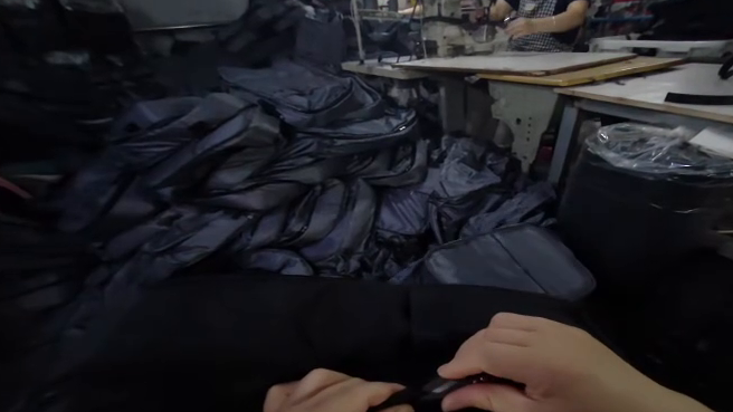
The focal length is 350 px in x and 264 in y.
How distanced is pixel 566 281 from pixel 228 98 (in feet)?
4.087

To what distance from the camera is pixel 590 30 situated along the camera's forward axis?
209.05 inches

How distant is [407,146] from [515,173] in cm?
43.0

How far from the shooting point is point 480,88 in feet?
6.850

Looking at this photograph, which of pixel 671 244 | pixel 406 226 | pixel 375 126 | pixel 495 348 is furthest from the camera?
pixel 375 126

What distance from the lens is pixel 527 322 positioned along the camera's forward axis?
189 millimetres

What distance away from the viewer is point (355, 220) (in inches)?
49.28

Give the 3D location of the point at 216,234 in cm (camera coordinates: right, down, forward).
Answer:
(-47.2, 13.3, 125.8)

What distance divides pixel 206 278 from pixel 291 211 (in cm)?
38.2

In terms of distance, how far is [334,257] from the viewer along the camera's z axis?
1148 millimetres

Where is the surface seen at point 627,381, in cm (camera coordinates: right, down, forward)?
(14.1, 12.4, 15.0)

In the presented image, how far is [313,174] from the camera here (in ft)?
4.331

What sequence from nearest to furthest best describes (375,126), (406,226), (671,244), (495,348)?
(495,348) → (671,244) → (406,226) → (375,126)

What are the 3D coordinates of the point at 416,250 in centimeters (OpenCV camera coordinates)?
(16.6, 19.6, 118.5)

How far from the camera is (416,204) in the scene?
1.306 metres

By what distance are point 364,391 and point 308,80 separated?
1.533m

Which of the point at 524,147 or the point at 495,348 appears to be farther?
the point at 524,147

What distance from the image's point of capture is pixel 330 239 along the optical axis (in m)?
1.222

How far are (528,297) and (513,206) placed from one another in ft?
2.909

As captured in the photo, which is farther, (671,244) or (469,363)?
(671,244)

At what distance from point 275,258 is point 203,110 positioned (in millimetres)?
629

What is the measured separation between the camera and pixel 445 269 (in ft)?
2.573

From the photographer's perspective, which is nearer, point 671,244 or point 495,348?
point 495,348
